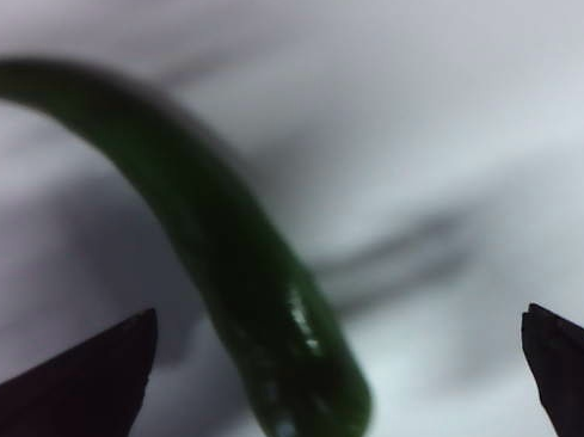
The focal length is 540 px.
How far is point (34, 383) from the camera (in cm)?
10.0
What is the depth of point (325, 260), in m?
0.177
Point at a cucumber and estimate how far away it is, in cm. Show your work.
Location: (251, 300)
Edge pixels: (32, 60), (366, 430)
Span in the image = √((366 - 32)² + (430 - 60)²) = 498 px
Actual span ≈ 14.8 cm
Distance from the camera = focal length × actual span / span in the image = 540 × 14.8 / 498 = 16.0 cm
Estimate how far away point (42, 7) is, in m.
0.165
